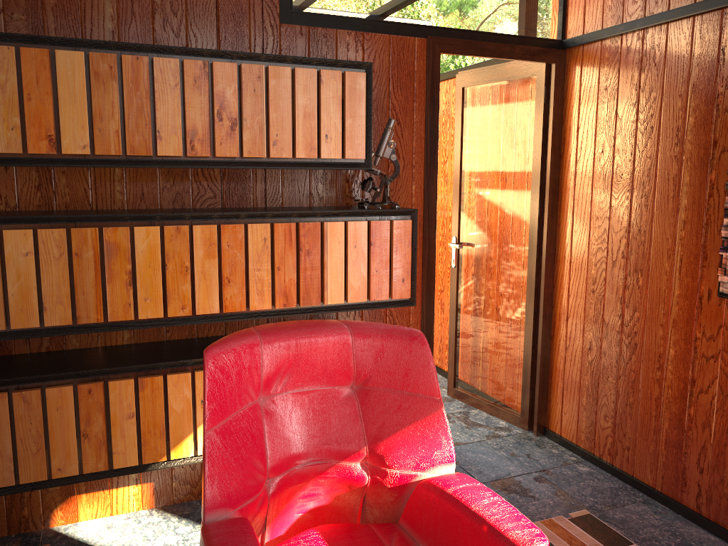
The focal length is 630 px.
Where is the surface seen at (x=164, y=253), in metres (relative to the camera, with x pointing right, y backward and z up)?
(-0.68, -2.14, 0.07)

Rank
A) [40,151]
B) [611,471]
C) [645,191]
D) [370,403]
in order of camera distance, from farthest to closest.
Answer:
[611,471] → [645,191] → [40,151] → [370,403]

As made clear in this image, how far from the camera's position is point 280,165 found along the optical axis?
2.25 meters

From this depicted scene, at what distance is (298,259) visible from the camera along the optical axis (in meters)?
2.33

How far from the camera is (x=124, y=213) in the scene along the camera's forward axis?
82.0 inches

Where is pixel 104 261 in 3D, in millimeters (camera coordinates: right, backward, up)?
(-853, -2069, 36)

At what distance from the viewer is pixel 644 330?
8.72ft

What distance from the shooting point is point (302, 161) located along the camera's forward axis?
228 centimetres

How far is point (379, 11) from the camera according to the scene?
2.64 m

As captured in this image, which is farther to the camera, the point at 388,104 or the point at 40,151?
the point at 388,104

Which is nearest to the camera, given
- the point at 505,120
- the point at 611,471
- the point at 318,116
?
the point at 318,116

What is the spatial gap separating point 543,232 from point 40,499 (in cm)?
249

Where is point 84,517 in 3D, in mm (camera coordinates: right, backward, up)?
(-1082, -2445, -947)

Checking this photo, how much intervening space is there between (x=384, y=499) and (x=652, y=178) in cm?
178

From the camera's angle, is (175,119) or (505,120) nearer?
(175,119)

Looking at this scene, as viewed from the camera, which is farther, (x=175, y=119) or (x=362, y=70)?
(x=362, y=70)

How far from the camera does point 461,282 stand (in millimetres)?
3691

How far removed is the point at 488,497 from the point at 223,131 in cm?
144

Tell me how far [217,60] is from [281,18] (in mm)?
487

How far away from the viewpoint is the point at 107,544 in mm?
2292

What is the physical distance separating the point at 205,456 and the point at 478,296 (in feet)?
8.19

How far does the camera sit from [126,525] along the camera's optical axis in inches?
95.4

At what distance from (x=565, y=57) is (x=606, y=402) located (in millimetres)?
1630
